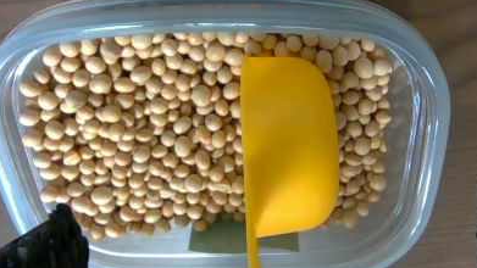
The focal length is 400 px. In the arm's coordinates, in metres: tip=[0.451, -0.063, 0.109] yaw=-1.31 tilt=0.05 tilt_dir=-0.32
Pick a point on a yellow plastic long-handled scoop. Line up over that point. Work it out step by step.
Yellow plastic long-handled scoop: at (288, 117)
Going straight down, the gripper lands at: (264, 151)
Offset right in the image ≈ 0.008 m
Offset up in the image ≈ 0.009 m
Image right, in the arm's axes = (cos(yaw), sin(yaw)) = (cos(-1.31), sin(-1.31)) = (0.258, -0.966)
Image up, in the arm's axes = (-sin(yaw), cos(yaw)) = (0.966, 0.258)
Move = offset right × image right + offset up × image up = 0.008 × (0.258, -0.966) + 0.009 × (0.966, 0.258) = (0.011, -0.005) m
New position = tip + move = (0.451, -0.063) + (0.011, -0.005) = (0.462, -0.068) m
Distance to move = √(0.011² + (-0.005)²) = 0.012 m
Already lined up (within 0.02 m)? 0.012 < 0.02, so yes
